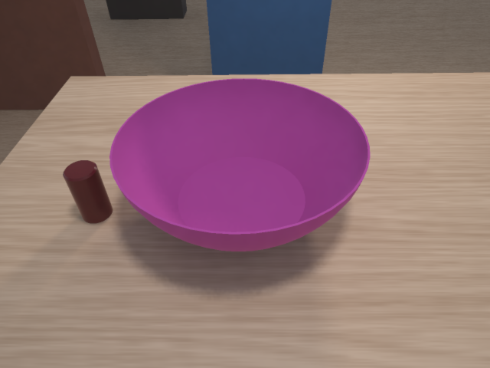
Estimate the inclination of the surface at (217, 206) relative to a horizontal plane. 0 deg
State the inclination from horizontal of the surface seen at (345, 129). 70 deg
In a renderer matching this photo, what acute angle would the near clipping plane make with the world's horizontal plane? 48 deg
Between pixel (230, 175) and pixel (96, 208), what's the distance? 10.8cm
